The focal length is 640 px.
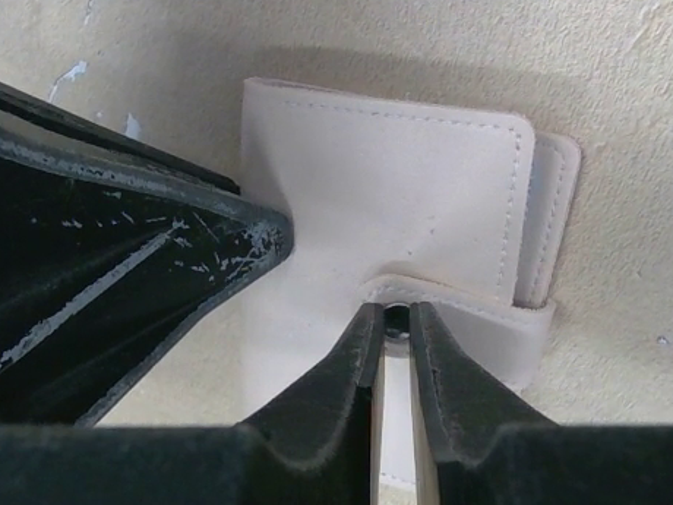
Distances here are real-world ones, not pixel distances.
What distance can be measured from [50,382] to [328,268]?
0.067 m

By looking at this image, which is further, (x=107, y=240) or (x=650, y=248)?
(x=650, y=248)

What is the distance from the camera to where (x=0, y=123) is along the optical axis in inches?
3.80

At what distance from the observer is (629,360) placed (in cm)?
15.6

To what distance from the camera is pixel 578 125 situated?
0.140m

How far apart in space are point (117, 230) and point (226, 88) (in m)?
0.061

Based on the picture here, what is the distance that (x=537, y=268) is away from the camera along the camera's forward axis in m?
0.151

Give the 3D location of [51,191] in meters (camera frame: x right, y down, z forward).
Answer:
(-0.047, -0.010, 0.111)

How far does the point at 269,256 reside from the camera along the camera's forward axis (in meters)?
0.154

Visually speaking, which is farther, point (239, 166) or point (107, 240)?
point (239, 166)

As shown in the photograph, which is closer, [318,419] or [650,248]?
[318,419]

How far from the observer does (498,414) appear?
0.080m

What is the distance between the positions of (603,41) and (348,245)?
2.93 inches

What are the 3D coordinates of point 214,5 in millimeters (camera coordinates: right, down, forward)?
(-30, -61, 161)

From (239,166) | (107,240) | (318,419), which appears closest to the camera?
(318,419)

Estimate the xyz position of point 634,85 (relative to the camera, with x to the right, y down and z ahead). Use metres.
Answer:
(0.065, -0.036, 0.132)

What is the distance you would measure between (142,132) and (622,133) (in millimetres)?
127

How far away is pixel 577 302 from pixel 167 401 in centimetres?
14.0

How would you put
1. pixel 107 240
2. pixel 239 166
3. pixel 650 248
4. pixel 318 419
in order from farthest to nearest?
pixel 239 166 > pixel 650 248 > pixel 107 240 > pixel 318 419

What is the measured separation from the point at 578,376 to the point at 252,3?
12.6 cm

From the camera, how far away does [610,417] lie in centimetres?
16.4

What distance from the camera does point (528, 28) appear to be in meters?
0.136

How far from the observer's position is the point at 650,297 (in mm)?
148
